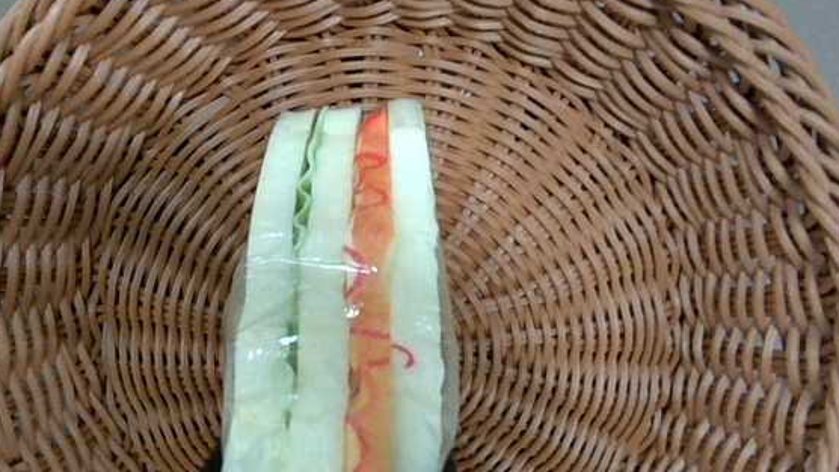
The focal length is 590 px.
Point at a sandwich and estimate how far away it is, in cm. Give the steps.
Position in the image: (338, 403)
Endpoints: (233, 356), (456, 378)
Apparent span = sqrt((456 - 233)^2 + (378 - 356)^2) = 224 px
Physical span ≈ 5.2 cm
Distance = focal length * physical span / apparent span = 590 * 5.2 / 224 = 13.7 cm
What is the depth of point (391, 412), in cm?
12.8
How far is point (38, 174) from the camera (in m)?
0.184
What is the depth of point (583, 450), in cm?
22.5
